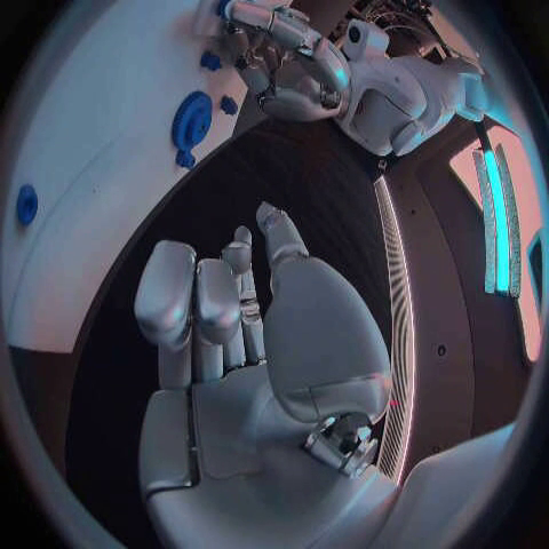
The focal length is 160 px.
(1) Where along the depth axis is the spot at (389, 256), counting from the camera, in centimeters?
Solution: From the viewpoint of this photo, the spot at (389, 256) is 146.7 cm away.
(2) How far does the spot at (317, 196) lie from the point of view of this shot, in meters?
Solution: The distance from the camera to the spot at (317, 196) is 1.109 m.
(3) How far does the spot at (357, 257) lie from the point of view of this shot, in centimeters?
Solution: From where the picture was taken, the spot at (357, 257) is about 116.8 cm away.
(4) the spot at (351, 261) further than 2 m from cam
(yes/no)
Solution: no
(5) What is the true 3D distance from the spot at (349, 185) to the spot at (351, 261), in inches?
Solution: From the spot at (349, 185) to the spot at (351, 261) it is 33.8 in.
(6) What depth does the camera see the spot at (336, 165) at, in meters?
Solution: The range from the camera to the spot at (336, 165) is 1.497 m.
